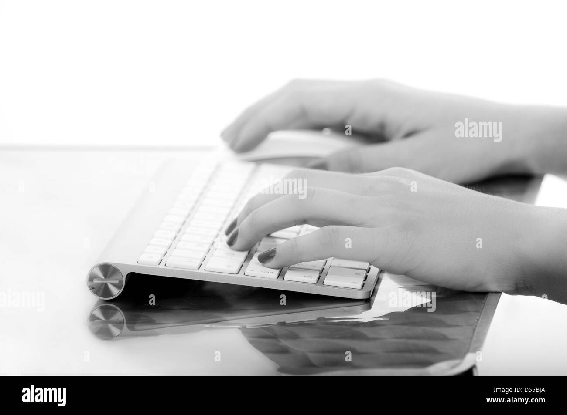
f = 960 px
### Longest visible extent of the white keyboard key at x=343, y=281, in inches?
Around 0.7 inches.

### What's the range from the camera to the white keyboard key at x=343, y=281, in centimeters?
Around 44.5 centimeters.

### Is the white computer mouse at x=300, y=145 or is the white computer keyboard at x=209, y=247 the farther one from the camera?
The white computer mouse.

